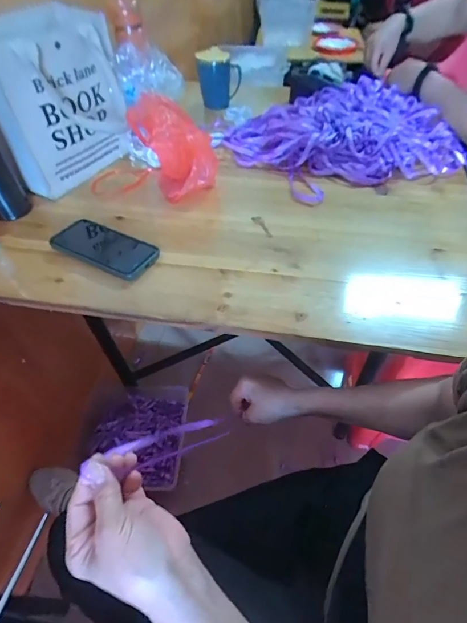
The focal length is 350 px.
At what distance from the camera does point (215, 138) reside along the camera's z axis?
820 millimetres

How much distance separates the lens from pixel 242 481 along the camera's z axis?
3.382ft

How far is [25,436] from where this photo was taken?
799 millimetres

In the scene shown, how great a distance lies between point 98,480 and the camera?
0.298 m

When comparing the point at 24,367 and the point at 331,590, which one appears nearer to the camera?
the point at 331,590

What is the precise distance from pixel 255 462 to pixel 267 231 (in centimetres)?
75.8

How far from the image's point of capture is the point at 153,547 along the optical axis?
0.263 meters

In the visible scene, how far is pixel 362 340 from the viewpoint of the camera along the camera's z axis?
0.446 meters

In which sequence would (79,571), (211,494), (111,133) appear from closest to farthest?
(79,571) → (111,133) → (211,494)

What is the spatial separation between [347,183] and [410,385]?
0.420m

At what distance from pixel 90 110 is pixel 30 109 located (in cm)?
11.4

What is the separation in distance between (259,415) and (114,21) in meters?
0.951

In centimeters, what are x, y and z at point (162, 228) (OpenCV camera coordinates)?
(-12.0, -14.1, 62.7)

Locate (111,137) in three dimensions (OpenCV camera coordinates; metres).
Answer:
(-0.240, -0.342, 0.739)

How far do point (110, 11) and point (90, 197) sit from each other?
51.7 cm

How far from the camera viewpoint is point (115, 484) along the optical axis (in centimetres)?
29.8

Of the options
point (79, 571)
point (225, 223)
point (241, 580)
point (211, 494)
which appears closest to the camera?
point (79, 571)

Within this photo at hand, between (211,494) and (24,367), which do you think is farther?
(211,494)

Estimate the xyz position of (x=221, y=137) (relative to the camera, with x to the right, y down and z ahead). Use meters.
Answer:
(-0.025, -0.388, 0.822)

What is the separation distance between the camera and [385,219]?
2.021ft

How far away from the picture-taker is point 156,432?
1.047 meters

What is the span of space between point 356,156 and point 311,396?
1.638 ft

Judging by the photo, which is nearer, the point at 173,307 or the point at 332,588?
the point at 332,588
